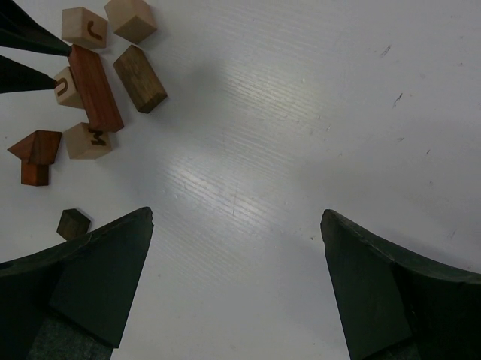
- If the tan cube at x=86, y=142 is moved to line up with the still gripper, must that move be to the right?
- Yes
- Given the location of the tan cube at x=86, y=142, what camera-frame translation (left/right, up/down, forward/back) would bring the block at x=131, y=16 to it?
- 5.6 cm left, 10.7 cm down, 3.1 cm forward
